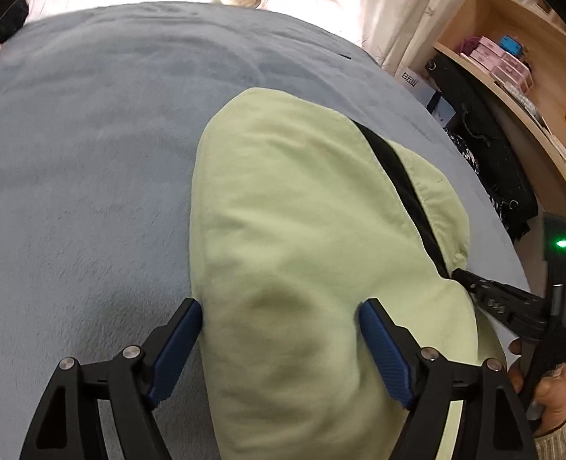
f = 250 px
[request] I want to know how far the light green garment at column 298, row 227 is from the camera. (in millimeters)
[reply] 120 mm
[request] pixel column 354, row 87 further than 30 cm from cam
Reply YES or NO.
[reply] YES
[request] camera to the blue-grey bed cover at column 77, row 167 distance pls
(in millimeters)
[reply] 139 mm
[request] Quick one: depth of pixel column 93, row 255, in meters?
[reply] 0.116 m
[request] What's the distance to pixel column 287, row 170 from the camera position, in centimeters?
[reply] 13.6 cm
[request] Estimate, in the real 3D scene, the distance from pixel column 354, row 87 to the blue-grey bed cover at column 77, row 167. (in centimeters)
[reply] 47.2 cm
